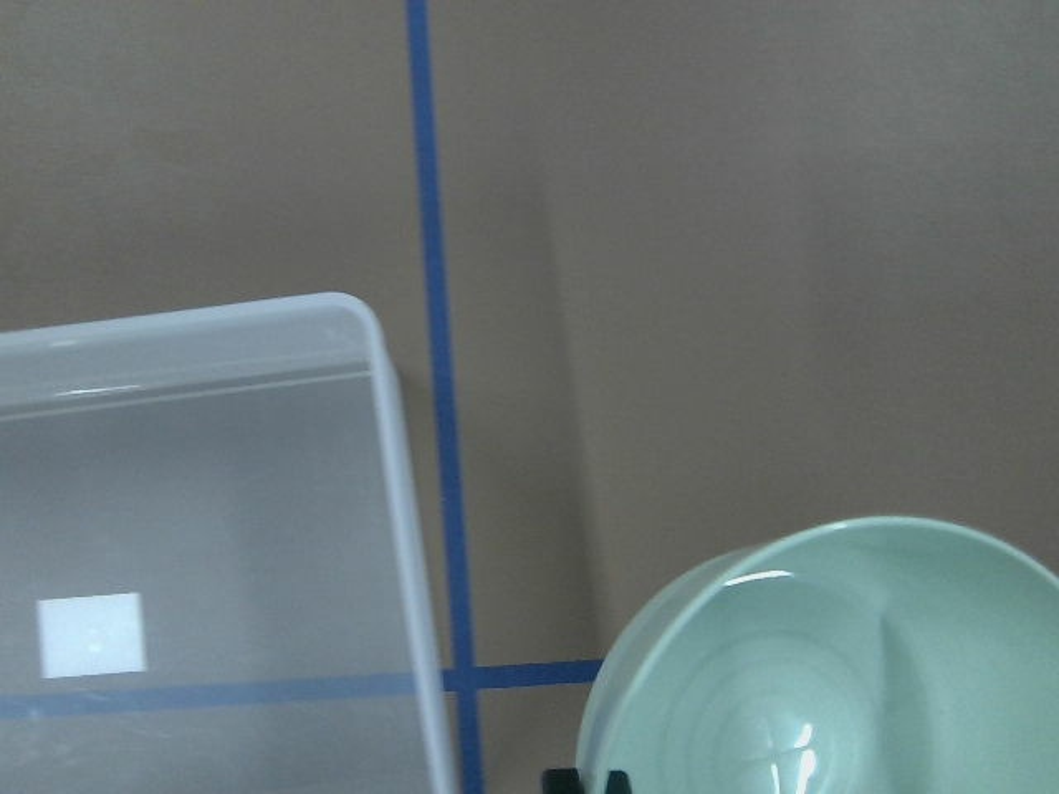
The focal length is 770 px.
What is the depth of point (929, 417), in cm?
36.6
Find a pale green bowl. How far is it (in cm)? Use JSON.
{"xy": [866, 654], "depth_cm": 21.8}
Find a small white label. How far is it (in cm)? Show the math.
Pixel: (93, 632)
Opposite edges: (41, 639), (141, 631)
Span in pixels = sqrt((141 - 41)^2 + (639 - 631)^2) = 100 px
True span ≈ 4.5 cm
Distance = focal length * true span / span in pixels = 770 * 4.5 / 100 = 34.6 cm
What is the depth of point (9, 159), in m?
0.354
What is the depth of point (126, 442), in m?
0.348
